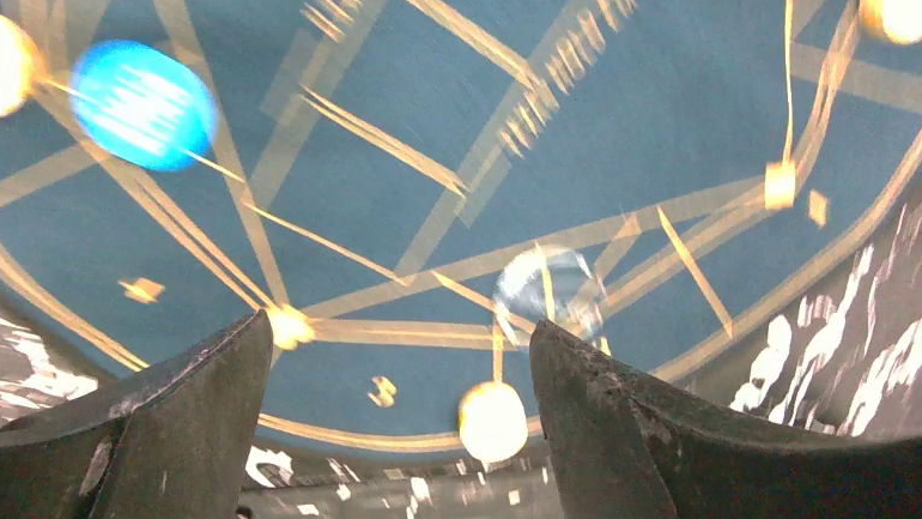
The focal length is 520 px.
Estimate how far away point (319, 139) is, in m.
0.247
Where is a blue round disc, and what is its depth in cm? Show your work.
Position in the image: (144, 108)
Endpoints: (117, 156), (167, 55)
Span in pixels = sqrt((167 - 117)^2 + (156 - 55)^2) = 113 px
Actual span: about 5.0 cm
Depth = focal length * actual span / span in pixels = 520 * 5.0 / 113 = 23.0 cm
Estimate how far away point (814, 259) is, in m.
0.320
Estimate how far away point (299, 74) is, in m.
0.233
